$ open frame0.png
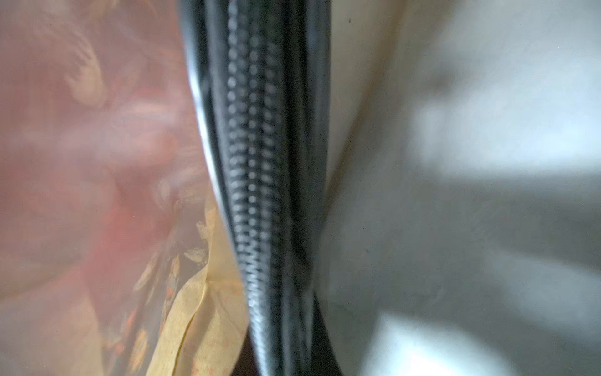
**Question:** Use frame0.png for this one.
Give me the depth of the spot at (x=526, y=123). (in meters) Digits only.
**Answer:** 0.06

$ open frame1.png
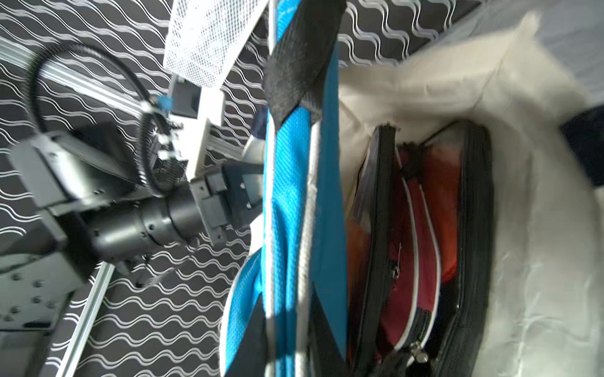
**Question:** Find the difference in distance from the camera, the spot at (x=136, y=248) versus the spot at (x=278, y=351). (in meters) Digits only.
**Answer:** 0.14

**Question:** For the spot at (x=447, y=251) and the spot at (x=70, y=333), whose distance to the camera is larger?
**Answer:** spot at (x=70, y=333)

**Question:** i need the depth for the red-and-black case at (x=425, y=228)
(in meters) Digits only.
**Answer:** 0.19

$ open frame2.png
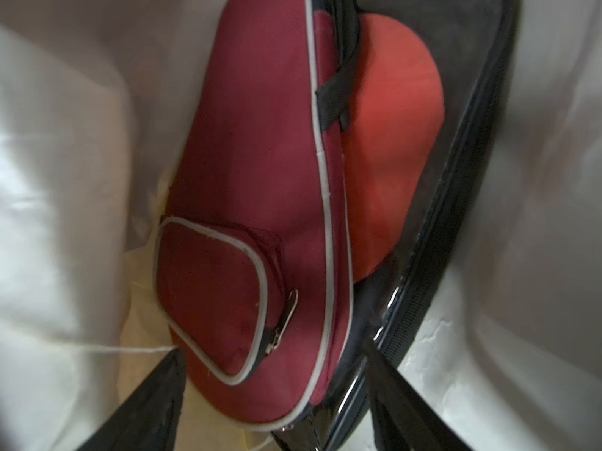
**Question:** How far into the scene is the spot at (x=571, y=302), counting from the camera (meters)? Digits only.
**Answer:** 0.13

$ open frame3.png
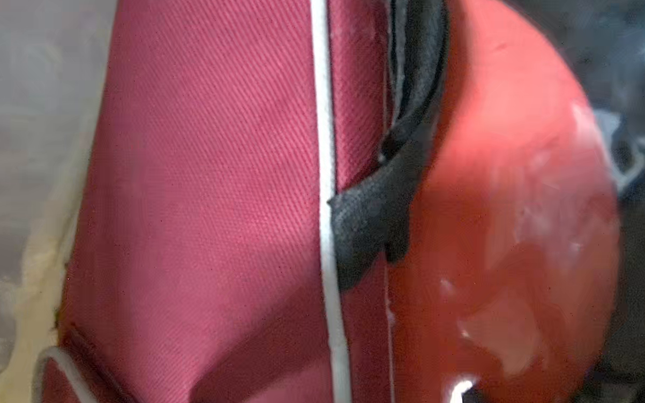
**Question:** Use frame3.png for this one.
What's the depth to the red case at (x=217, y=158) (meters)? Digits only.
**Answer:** 0.09

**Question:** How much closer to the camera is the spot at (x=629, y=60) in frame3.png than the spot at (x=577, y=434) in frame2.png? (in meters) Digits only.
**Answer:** 0.04

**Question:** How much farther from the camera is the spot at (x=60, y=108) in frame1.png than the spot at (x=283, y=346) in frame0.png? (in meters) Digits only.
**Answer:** 0.52

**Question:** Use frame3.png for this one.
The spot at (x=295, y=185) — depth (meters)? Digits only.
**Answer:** 0.08

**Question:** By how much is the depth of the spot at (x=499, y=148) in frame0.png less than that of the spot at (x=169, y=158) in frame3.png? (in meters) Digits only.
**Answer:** 0.03

